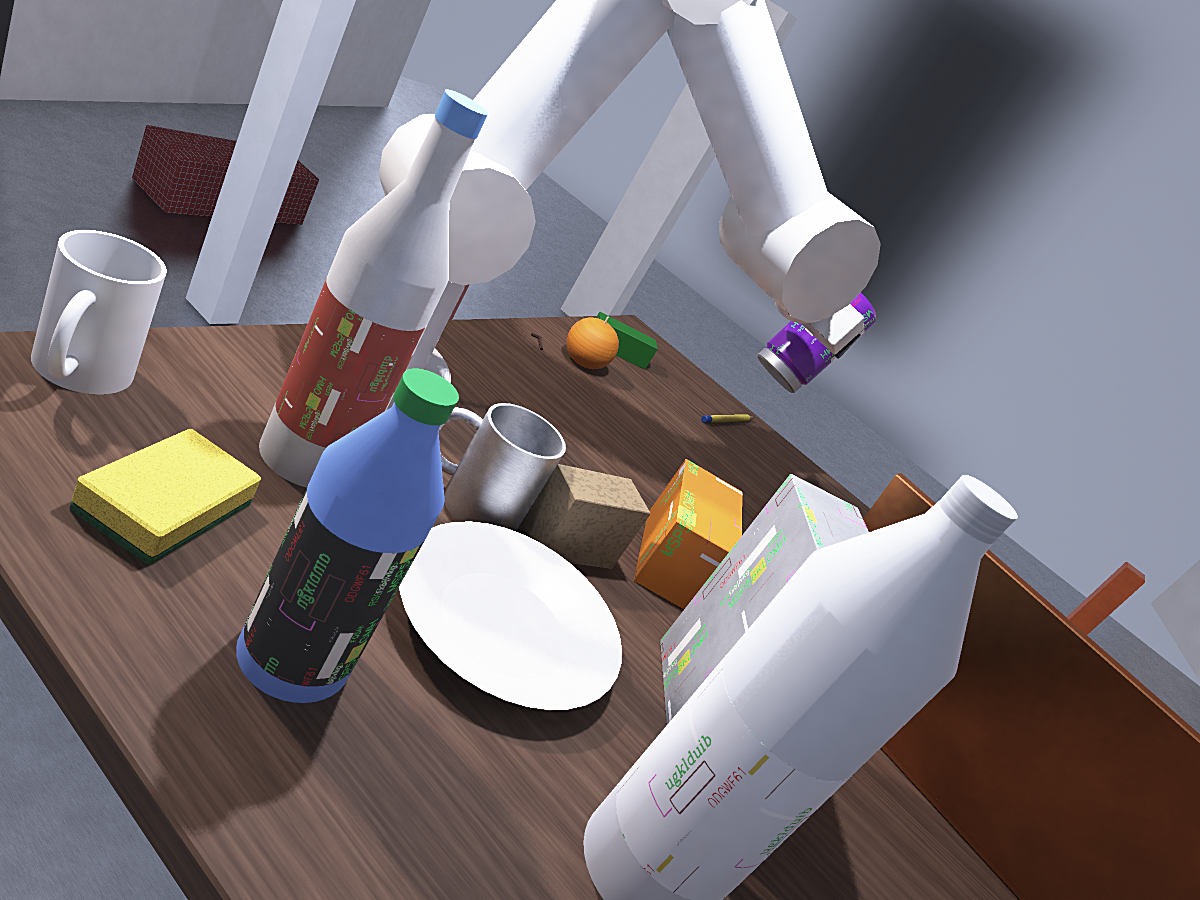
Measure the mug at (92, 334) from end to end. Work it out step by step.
True size ≈ 11.4 cm
Edge pixels: (78, 391), (117, 235)
Size in pixels = √((117 - 78)² + (391 - 235)²) = 161 px
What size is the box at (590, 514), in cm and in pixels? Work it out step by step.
True size ≈ 9.0 cm
Edge pixels: (544, 486), (631, 540)
Size in pixels = √((631 - 544)² + (540 - 486)²) = 102 px
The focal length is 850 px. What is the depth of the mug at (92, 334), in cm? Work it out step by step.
Depth = focal length × true size / size in pixels = 850 × 11.4 / 161 = 60.2 cm
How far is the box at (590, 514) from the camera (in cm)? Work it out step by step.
Depth = focal length × true size / size in pixels = 850 × 9.0 / 102 = 75.0 cm
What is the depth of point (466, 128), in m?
0.54
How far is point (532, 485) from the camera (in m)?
0.69
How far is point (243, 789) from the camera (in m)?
0.44
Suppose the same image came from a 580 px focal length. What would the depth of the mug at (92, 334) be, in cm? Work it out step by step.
Depth = focal length × true size / size in pixels = 580 × 11.4 / 161 = 41.1 cm
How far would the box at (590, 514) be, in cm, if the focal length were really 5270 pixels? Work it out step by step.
Depth = focal length × true size / size in pixels = 5270 × 9.0 / 102 = 465.0 cm
